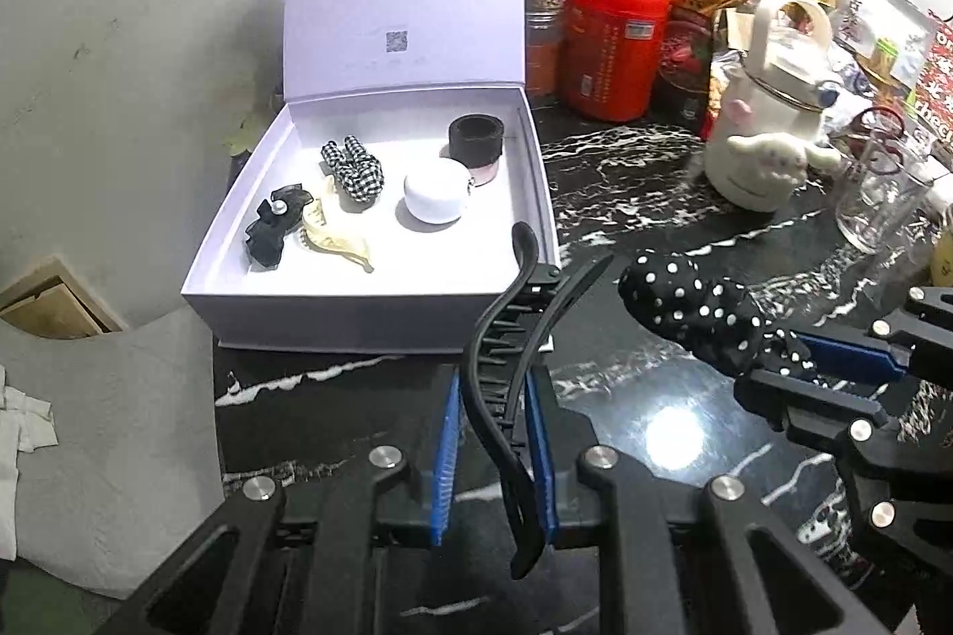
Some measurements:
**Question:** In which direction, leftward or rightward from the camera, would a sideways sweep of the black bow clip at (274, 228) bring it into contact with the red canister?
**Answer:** Rightward.

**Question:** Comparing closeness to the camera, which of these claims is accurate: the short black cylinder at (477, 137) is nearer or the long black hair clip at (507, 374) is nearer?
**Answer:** The long black hair clip is nearer.

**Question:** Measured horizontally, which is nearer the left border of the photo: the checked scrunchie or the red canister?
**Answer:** The checked scrunchie.

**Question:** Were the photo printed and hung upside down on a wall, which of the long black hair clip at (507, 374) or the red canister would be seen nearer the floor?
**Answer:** The red canister.

